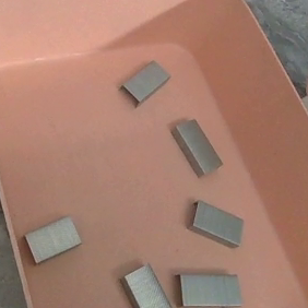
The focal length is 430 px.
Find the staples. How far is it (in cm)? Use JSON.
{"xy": [217, 224], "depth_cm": 18.9}
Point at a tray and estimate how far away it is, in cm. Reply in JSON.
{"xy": [71, 132], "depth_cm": 19.5}
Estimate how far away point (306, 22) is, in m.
0.275
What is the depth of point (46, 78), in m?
0.204
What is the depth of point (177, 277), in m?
0.179
